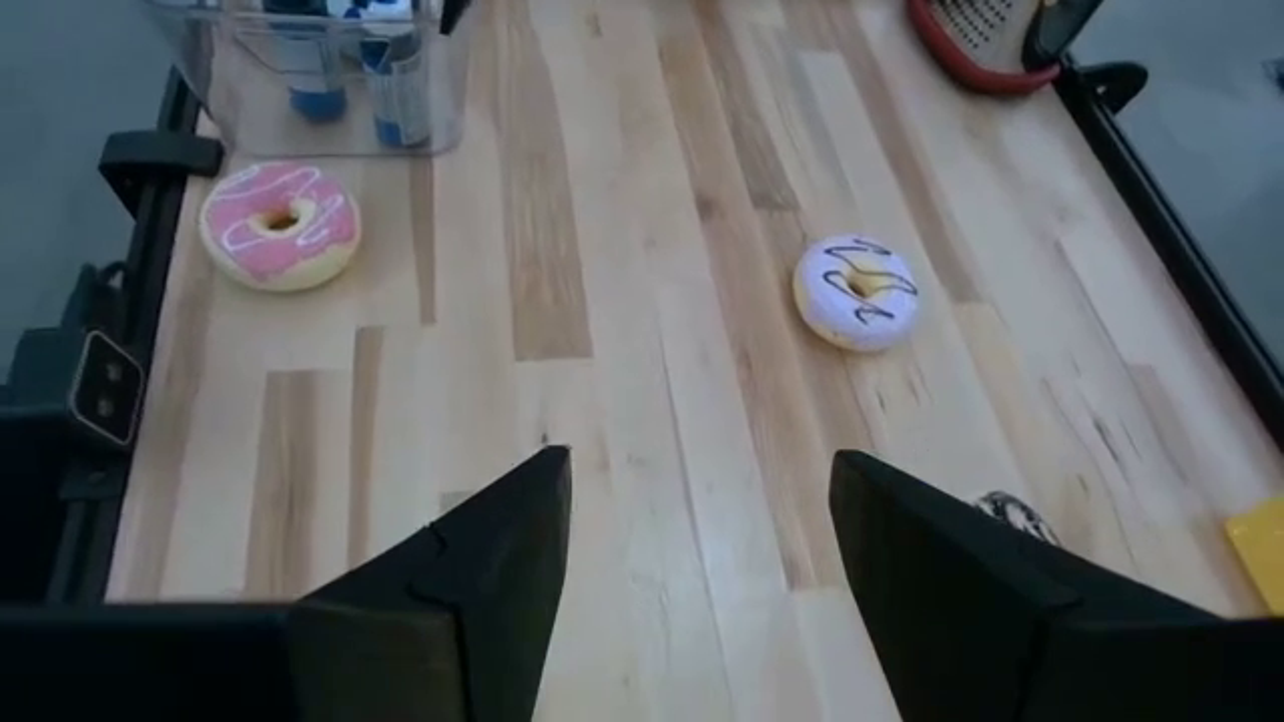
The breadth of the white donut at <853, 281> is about 0.082m.
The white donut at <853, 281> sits 0.431m from the camera.
